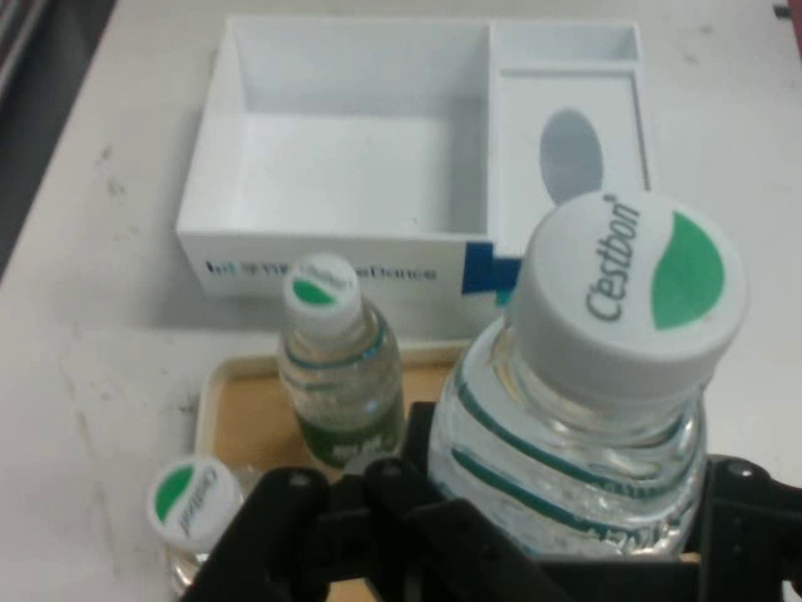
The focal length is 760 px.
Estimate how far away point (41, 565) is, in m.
0.443
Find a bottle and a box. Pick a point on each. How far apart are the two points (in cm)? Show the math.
Bottle: pixel (338, 351), depth ≈ 33.1 cm
Box: pixel (407, 147), depth ≈ 59.8 cm
Gap in the image plane ≈ 14.7 cm
Depth gap = 59.8 − 33.1 = 26.7 cm
Total distance = √(gap in the image plane² + depth gap²) = √(14.7² + 26.7²) = 30.5 cm
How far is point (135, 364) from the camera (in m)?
0.508
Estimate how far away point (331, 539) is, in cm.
12.1
